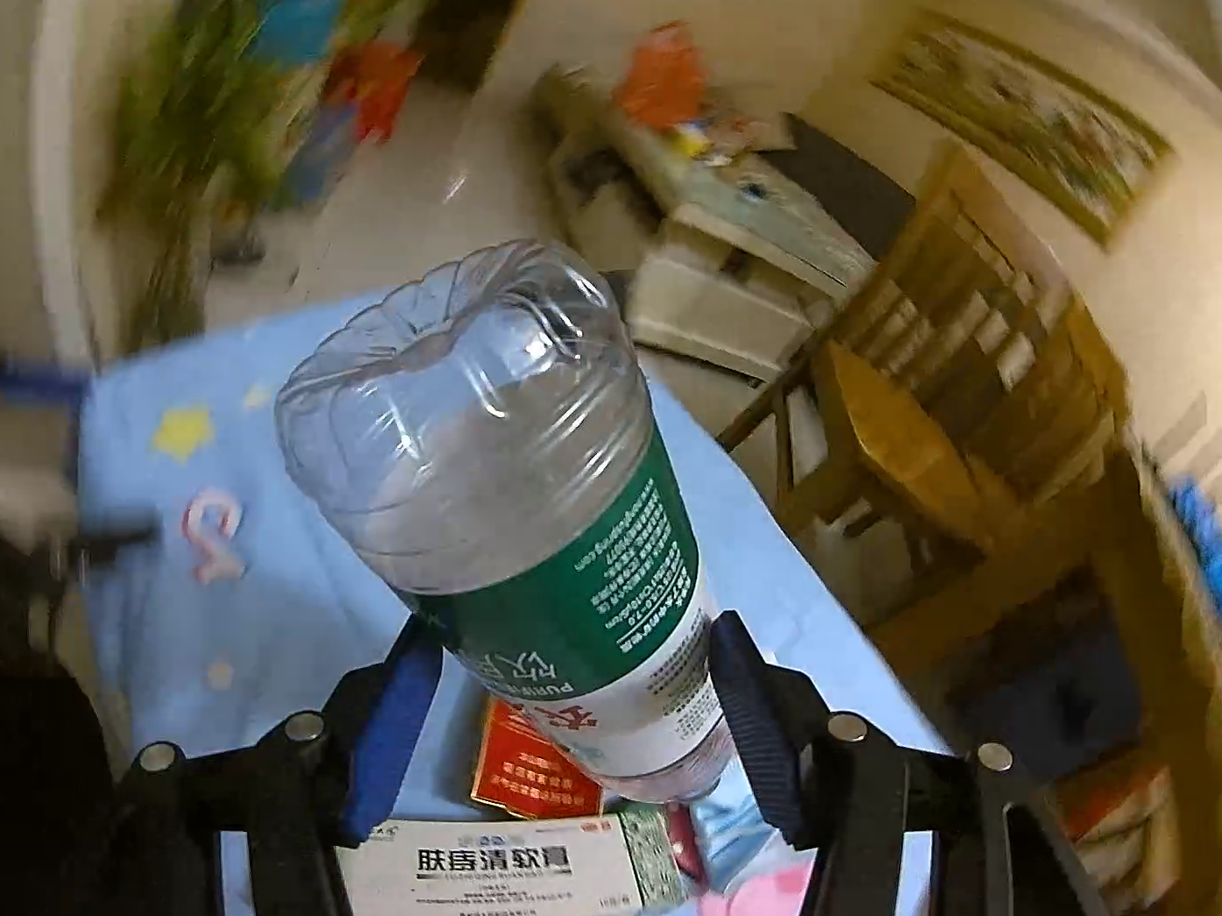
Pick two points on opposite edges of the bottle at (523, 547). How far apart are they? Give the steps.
Physical size ≈ 4.9 cm
Edges: (399, 595), (678, 489)
Apparent size = sqrt((678 - 399)^2 + (595 - 489)^2) = 298 px
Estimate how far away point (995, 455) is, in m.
1.071
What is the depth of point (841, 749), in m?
0.068
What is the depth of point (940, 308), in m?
0.910
